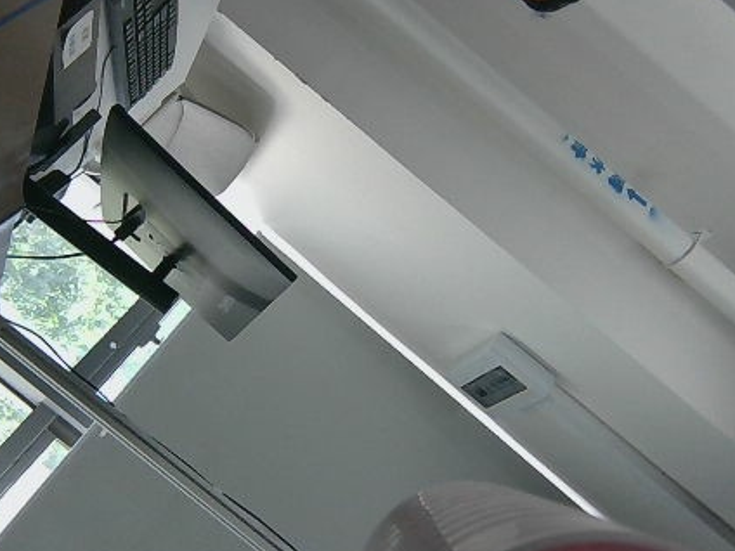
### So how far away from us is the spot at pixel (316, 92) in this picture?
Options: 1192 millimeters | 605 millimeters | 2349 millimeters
2349 millimeters

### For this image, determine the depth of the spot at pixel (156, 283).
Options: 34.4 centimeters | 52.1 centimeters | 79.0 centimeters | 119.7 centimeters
119.7 centimeters

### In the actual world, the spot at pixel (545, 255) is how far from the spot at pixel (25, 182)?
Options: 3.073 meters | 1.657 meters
1.657 meters

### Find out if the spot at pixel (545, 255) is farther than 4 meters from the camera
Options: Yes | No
No

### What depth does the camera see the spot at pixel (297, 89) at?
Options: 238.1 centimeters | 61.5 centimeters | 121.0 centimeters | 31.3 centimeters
238.1 centimeters

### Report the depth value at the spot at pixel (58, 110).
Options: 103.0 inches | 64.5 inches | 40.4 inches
40.4 inches

